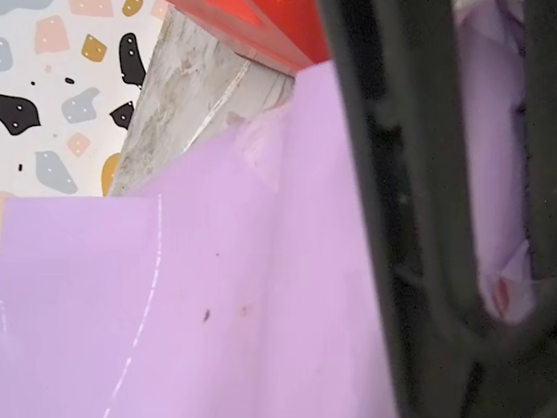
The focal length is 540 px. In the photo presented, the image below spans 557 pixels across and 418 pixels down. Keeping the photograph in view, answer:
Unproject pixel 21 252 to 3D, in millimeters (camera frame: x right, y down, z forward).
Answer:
(-83, 15, 202)

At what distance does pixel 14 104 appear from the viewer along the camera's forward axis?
54.0 centimetres

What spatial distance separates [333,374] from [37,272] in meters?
0.14

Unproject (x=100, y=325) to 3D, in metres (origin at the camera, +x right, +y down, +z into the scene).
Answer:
(-0.048, 0.031, 0.162)

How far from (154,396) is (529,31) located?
0.361 feet

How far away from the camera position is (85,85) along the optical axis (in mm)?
574

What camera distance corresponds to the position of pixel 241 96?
363 millimetres

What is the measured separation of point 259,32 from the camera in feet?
0.88

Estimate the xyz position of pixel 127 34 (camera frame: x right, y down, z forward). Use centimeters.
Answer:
(-14.0, -15.7, 60.0)

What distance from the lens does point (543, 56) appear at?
0.276 ft

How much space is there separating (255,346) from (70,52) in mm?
513

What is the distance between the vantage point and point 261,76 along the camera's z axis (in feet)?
1.15

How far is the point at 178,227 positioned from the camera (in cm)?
15.9

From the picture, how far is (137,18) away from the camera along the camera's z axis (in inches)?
23.87

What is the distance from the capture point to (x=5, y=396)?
177mm
